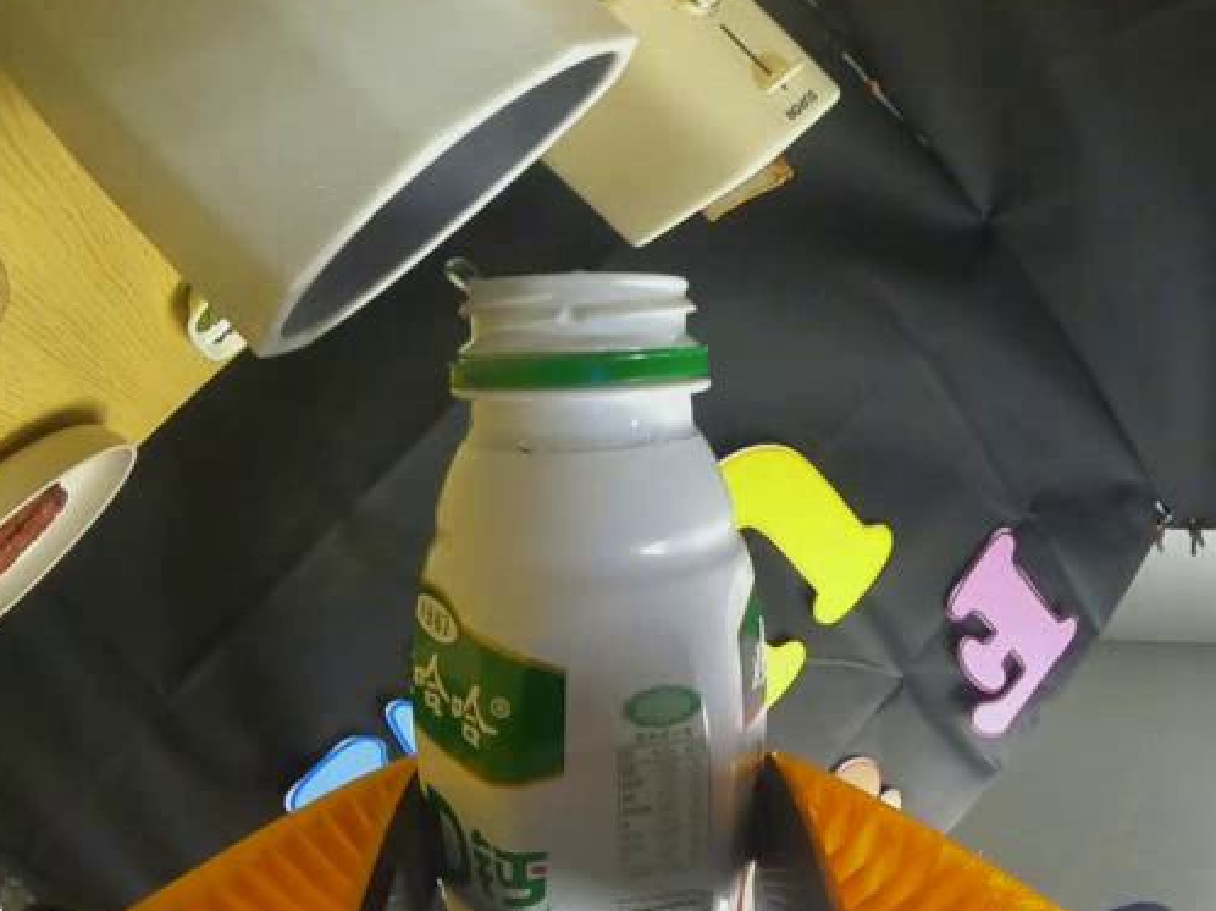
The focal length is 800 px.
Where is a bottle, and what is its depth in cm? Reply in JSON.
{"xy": [584, 655], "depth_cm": 10.1}
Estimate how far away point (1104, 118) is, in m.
0.858
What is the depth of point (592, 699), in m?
0.101
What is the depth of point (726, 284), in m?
1.019
